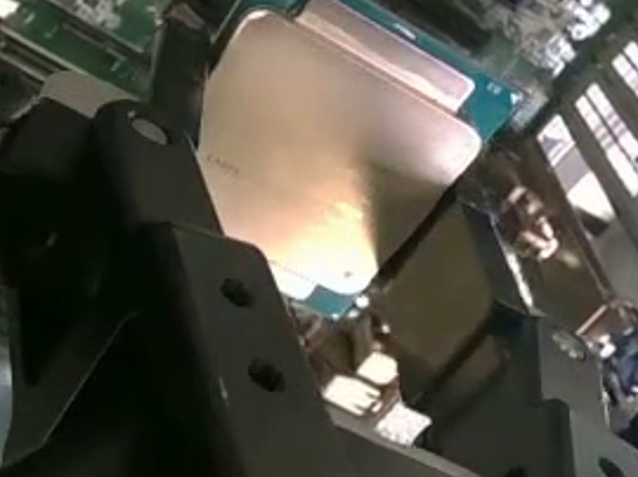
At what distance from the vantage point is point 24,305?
10.4 cm

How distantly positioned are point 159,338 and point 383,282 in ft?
0.274

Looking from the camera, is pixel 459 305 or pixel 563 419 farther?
pixel 459 305

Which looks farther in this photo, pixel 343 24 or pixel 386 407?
pixel 386 407

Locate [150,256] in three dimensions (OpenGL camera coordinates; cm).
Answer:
(-1.6, -0.2, -8.8)

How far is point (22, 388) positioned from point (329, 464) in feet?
0.138

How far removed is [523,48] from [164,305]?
11.96 inches

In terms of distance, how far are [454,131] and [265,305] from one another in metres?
0.063

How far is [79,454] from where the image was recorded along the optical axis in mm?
75

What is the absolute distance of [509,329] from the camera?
0.127 meters

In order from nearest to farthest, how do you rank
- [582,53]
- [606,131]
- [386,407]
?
[606,131] < [582,53] < [386,407]

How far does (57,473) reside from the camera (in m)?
0.072

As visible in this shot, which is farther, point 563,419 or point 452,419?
point 452,419

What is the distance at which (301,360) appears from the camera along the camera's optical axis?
0.277 feet

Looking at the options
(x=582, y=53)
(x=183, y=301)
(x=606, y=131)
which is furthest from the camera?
(x=582, y=53)

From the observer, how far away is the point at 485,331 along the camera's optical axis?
0.130m

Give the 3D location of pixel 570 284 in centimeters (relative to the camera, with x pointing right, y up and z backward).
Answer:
(8.4, -1.5, -31.7)

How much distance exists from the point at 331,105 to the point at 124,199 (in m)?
0.049

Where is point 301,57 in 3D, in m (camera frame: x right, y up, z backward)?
(-0.003, 0.026, -0.133)

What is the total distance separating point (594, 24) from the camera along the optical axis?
1.172ft

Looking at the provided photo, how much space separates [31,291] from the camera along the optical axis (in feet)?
0.342

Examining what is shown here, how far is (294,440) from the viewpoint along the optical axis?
7.4cm
